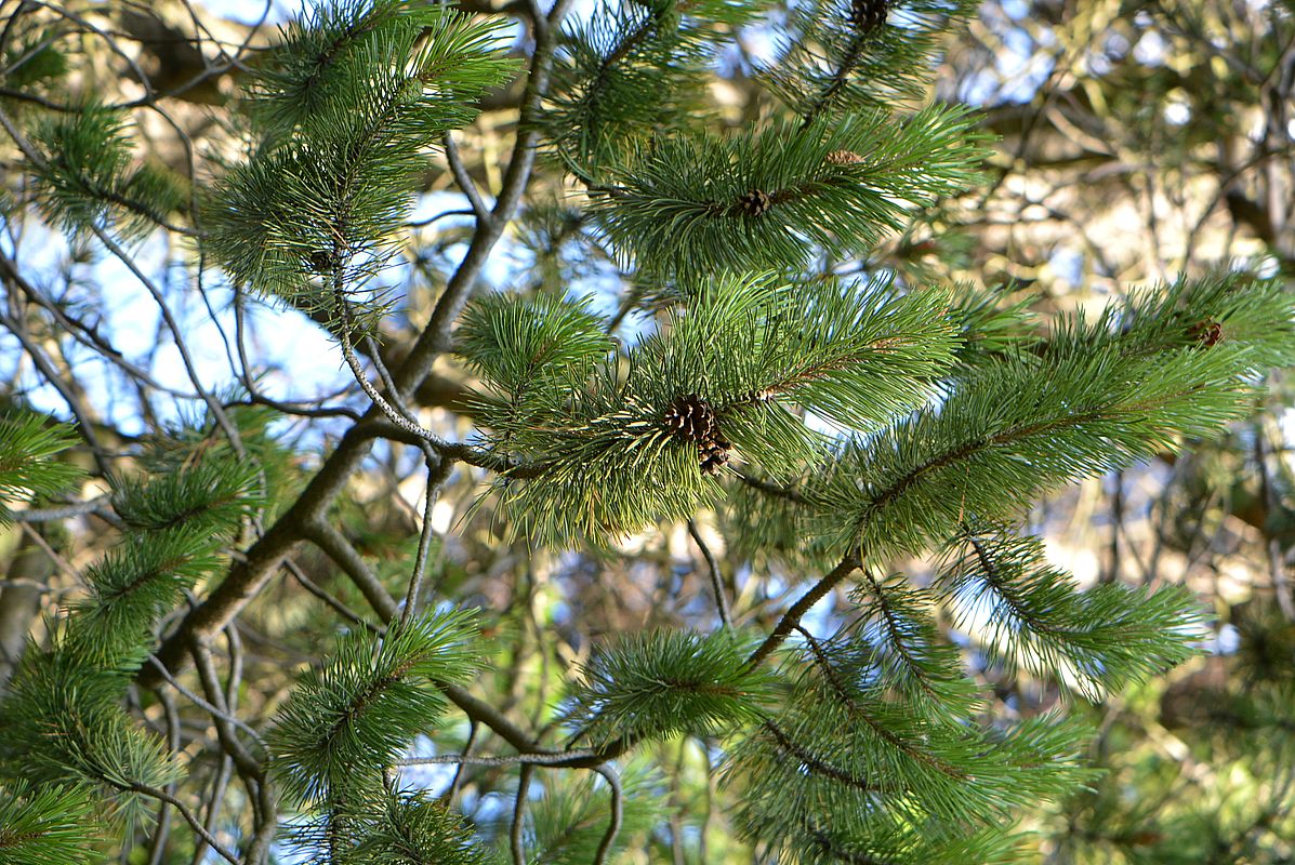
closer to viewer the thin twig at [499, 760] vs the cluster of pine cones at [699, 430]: The cluster of pine cones.
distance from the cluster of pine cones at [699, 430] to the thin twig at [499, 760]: 346 mm.
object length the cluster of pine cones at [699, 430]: 50 mm.
